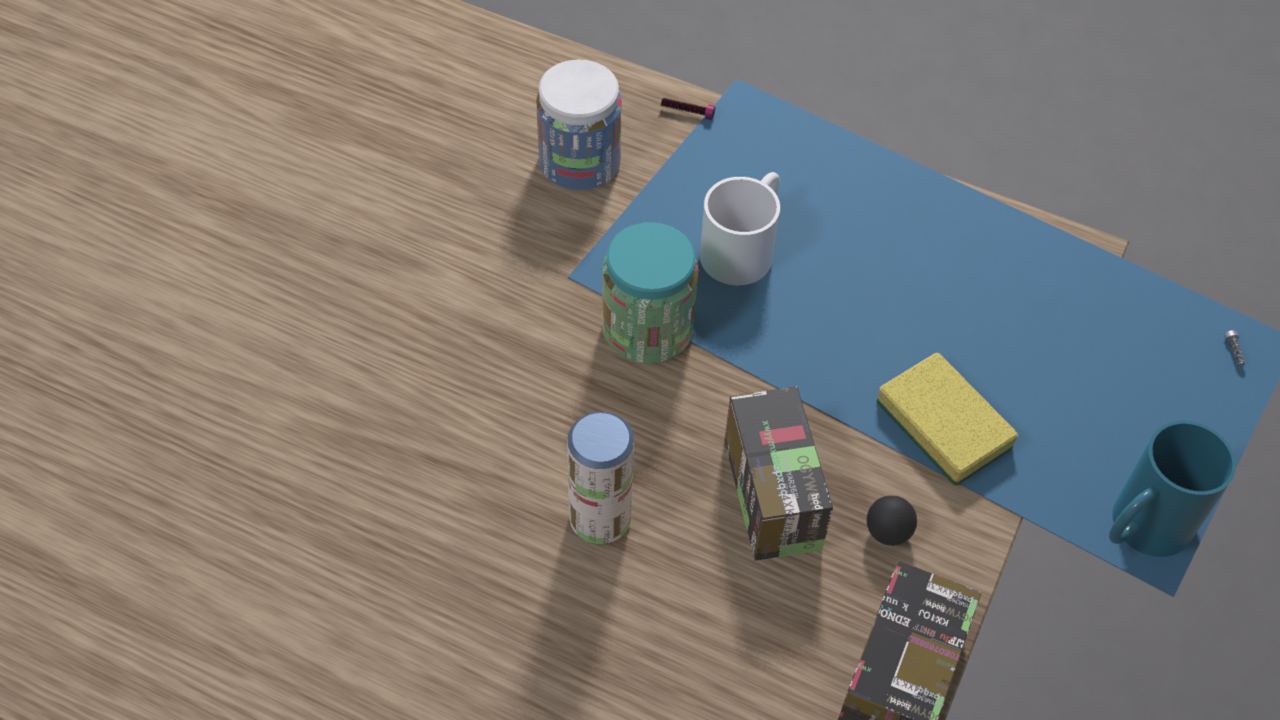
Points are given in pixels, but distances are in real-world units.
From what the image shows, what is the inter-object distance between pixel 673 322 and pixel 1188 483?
466 mm

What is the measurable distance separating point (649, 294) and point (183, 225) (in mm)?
490

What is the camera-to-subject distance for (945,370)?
139.2cm

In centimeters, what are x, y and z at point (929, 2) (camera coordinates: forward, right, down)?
(307.1, 57.8, -71.4)

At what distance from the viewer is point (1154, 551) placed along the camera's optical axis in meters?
1.310

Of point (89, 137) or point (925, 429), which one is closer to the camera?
point (925, 429)

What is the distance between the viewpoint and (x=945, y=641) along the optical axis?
118.5cm

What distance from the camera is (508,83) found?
1.621 m

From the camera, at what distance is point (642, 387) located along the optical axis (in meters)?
1.405

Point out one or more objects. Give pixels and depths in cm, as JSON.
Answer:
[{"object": "bolt", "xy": [690, 107], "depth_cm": 159.0}, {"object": "mug", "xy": [1165, 505], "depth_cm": 125.4}]

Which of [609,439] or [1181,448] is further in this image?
[1181,448]

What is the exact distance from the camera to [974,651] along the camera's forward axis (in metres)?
2.274

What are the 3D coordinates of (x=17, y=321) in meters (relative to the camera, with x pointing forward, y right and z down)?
(1.431, -0.579, -0.036)

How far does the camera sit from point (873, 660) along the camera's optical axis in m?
1.175

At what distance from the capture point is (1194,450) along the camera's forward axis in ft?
4.237

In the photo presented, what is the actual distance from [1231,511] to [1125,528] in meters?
1.282

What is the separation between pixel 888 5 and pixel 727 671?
209.5 cm

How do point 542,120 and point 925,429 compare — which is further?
point 542,120
